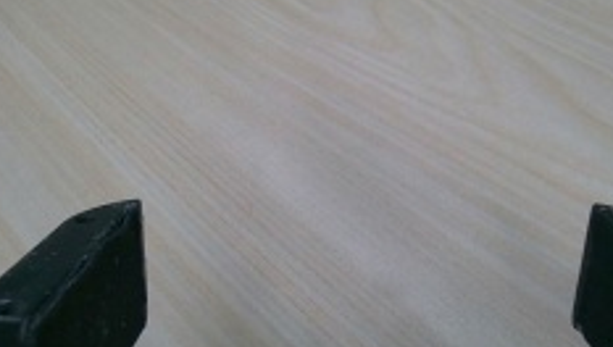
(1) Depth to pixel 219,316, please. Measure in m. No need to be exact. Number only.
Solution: 0.14
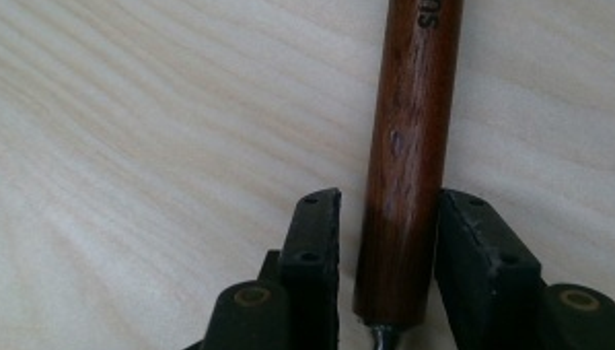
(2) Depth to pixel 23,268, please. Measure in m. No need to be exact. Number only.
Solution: 0.13
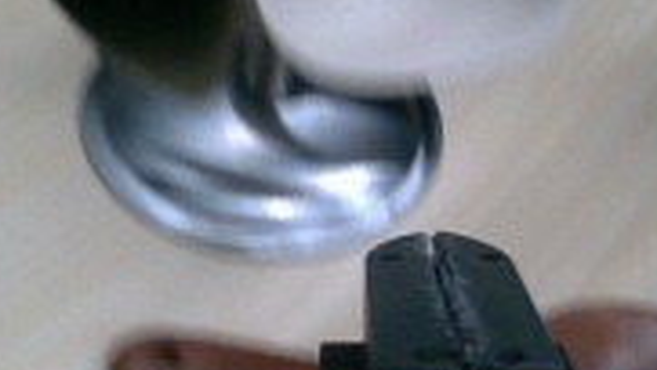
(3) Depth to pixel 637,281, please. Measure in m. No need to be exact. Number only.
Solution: 0.30
